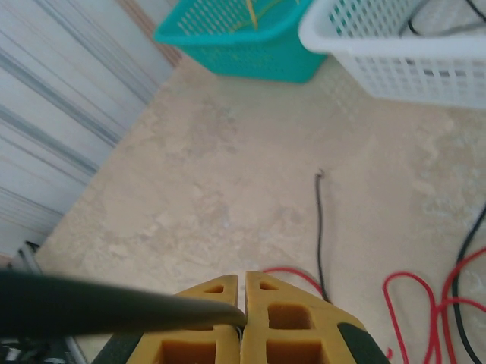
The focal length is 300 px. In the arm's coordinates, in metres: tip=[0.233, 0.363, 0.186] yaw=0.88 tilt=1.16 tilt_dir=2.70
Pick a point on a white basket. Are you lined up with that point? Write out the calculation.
White basket: at (408, 67)
Where the gripper would land if it went straight down: (362, 348)
Error right in the picture ≈ 0.089 m
Error up in the picture ≈ 0.178 m
Picture right, in the arm's axes = (cos(yaw), sin(yaw)) = (cos(0.88), sin(0.88)) = (0.637, 0.771)
Picture up, in the arm's axes = (-sin(yaw), cos(yaw)) = (-0.771, 0.637)
Move = error right × picture right + error up × picture up = 0.089 × (0.637, 0.771) + 0.178 × (-0.771, 0.637) = (-0.081, 0.182) m
Goal = tip + move = (0.233, 0.363) + (-0.081, 0.182) = (0.152, 0.545) m
Length of the move = √((-0.081)² + 0.182²) = 0.199 m
Lined up (within 0.02 m)? 0.199 ≥ 0.02, so no
